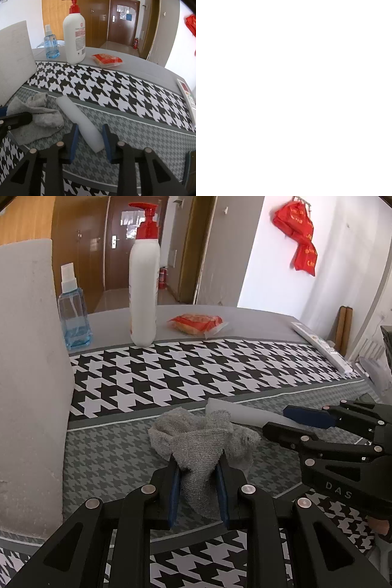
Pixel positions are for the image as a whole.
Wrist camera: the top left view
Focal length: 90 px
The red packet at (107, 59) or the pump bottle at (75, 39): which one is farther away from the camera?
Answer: The red packet
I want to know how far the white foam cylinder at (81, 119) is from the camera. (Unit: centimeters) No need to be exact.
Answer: 12 centimetres
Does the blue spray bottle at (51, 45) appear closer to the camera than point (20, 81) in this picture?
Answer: No
